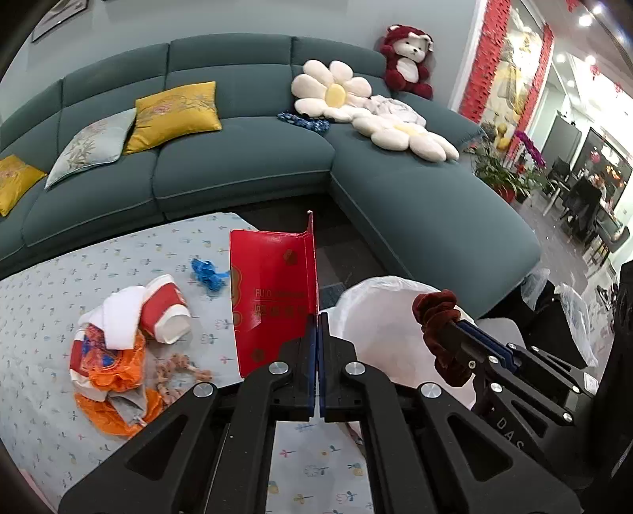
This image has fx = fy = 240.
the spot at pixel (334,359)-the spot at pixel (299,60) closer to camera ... spot at pixel (334,359)
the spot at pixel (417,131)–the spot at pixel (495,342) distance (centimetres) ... 115.2
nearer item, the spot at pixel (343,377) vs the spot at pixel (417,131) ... spot at pixel (343,377)
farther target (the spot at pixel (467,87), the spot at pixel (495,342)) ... spot at pixel (467,87)
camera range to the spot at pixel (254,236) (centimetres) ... 14.7
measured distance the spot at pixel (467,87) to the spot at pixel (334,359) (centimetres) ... 195.5
